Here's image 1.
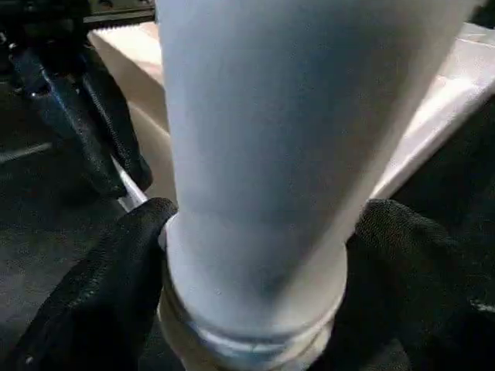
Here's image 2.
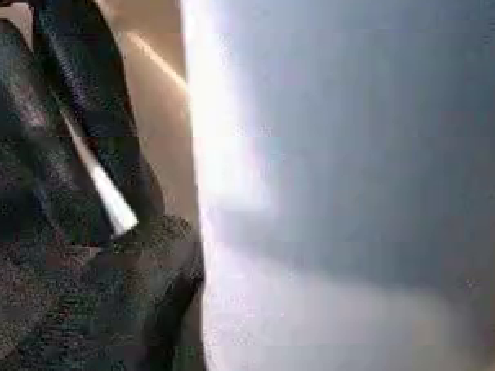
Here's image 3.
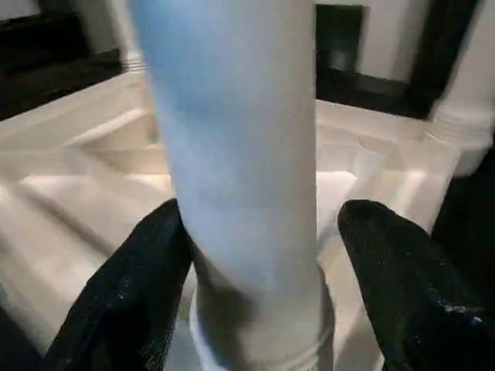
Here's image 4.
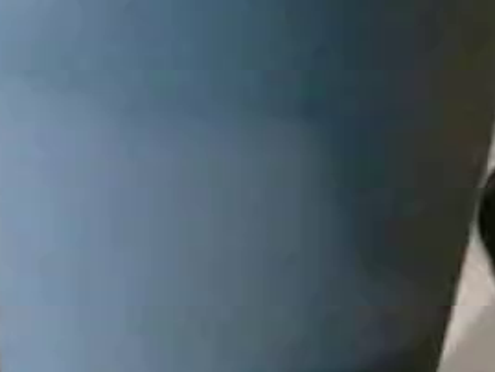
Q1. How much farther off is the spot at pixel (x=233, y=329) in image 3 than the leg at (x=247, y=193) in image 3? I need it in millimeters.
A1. 21 mm.

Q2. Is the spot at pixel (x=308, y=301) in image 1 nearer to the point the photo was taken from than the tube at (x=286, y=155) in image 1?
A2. Nope.

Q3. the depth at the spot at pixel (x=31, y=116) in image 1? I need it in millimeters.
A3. 202 mm.

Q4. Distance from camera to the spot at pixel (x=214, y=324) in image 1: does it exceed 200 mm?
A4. Nope.

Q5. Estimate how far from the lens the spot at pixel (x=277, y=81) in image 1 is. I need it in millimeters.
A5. 40 mm.

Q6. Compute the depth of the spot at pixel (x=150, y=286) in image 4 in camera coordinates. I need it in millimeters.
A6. 56 mm.

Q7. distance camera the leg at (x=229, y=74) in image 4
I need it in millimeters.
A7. 47 mm.

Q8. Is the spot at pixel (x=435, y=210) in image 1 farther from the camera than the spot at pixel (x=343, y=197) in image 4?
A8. Yep.

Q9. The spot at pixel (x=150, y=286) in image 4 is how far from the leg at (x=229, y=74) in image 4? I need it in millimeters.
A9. 19 mm.

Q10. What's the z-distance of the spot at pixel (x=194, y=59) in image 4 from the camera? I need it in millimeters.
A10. 46 mm.

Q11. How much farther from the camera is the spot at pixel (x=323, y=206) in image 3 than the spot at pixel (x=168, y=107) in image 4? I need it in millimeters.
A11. 233 mm.

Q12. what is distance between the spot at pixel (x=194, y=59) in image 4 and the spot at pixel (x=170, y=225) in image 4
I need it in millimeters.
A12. 13 mm.

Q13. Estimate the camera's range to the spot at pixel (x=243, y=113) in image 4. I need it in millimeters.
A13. 48 mm.

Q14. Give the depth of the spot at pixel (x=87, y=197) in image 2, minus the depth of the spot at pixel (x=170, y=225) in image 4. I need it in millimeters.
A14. 120 mm.

